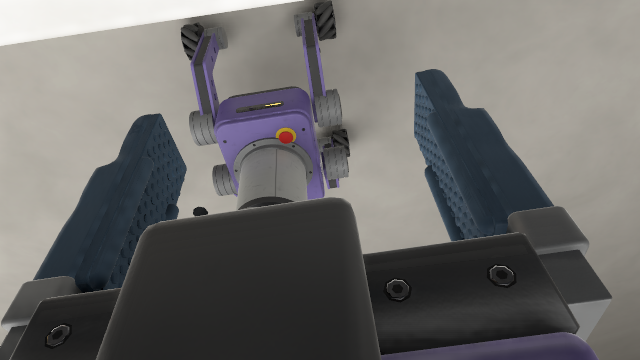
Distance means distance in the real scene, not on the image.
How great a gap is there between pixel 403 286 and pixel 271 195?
2.462 ft

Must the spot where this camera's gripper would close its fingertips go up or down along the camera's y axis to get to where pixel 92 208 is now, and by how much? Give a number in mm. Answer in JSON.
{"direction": "down", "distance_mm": 30}

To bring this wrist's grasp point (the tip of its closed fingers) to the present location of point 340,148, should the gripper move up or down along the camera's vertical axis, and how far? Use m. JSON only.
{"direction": "up", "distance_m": 0.065}

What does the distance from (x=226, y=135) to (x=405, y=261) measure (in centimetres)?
88.5

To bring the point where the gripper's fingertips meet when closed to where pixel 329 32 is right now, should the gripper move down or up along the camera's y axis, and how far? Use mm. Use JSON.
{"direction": "up", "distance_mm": 381}

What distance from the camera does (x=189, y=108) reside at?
1.315m

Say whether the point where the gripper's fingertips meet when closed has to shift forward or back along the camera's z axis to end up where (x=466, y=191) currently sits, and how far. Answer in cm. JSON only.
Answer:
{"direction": "back", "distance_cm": 5.7}

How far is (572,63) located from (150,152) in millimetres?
1506

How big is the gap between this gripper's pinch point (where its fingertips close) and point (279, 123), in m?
0.762

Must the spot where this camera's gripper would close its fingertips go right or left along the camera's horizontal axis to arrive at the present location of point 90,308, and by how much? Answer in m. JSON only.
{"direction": "left", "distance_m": 0.032}

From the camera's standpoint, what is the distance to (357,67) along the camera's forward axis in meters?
1.258

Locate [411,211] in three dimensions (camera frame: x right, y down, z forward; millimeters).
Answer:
(395, 136, 1718)

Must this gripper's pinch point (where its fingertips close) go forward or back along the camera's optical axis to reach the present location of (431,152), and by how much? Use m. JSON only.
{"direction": "back", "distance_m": 0.019}

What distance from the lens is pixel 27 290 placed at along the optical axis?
9.1 centimetres

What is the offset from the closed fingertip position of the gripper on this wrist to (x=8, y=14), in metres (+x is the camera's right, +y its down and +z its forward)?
(-0.243, -0.112, 0.167)

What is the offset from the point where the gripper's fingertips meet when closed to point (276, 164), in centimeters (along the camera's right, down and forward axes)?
(-8.6, -1.2, 73.0)

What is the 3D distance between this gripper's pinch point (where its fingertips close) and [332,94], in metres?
0.831

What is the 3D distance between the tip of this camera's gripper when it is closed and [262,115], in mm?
767

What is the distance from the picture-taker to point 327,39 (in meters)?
1.192

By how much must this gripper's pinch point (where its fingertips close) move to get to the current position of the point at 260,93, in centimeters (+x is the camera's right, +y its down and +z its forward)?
(-13.5, -19.0, 81.9)
